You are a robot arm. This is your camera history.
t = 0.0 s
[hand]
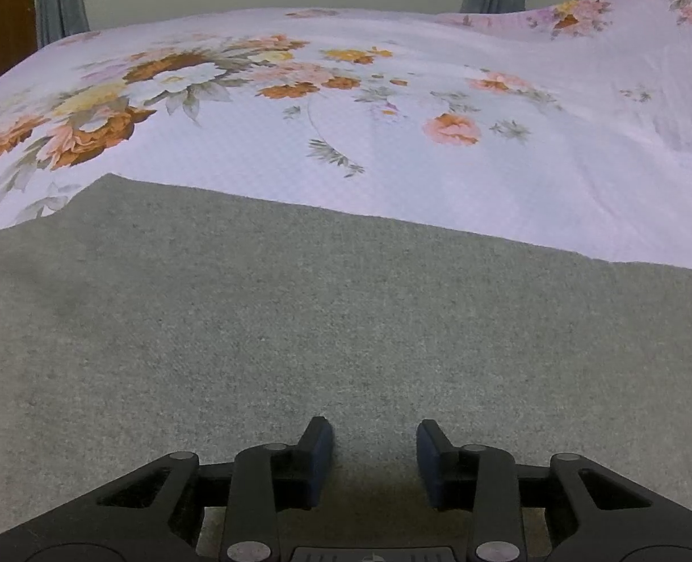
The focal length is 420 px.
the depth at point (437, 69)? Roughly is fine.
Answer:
Approx. 21 inches.
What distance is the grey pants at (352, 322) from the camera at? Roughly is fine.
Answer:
Approx. 7 inches.
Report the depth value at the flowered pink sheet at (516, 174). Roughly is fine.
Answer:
Approx. 13 inches.
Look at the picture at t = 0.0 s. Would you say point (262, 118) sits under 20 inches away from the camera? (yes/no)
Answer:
Yes.
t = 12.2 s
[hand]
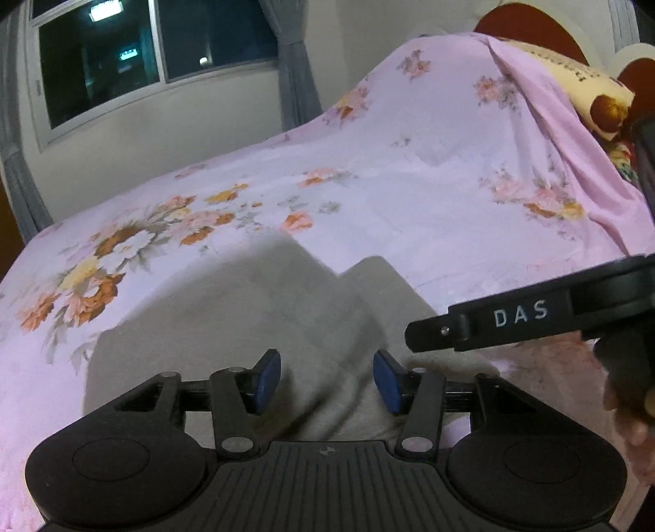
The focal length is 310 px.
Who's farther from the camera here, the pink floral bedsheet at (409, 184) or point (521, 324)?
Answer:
The pink floral bedsheet at (409, 184).
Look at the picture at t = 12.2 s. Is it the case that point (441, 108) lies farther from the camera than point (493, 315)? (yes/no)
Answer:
Yes.
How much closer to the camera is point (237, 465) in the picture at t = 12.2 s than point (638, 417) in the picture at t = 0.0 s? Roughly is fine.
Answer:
4 inches.
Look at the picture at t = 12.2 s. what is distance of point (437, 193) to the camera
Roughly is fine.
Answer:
Approx. 20 inches.
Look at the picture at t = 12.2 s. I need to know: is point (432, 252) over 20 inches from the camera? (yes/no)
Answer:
No.
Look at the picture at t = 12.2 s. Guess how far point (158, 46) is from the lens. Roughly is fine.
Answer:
Approx. 48 inches.
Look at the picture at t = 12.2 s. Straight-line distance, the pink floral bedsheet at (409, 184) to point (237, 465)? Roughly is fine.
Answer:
Approx. 22 inches.
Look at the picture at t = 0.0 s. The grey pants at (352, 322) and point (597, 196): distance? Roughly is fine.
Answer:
Approx. 10 inches.
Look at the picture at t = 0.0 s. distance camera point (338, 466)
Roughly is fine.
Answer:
Approx. 6 inches.
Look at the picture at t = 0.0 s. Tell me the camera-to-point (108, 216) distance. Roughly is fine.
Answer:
Approx. 9 inches.
